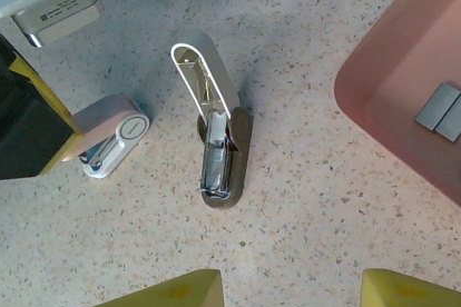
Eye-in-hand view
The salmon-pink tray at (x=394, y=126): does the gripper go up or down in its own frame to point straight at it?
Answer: down
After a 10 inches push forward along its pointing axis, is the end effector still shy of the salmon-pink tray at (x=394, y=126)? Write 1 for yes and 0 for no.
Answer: 0
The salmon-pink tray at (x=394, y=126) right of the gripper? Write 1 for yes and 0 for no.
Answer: 1
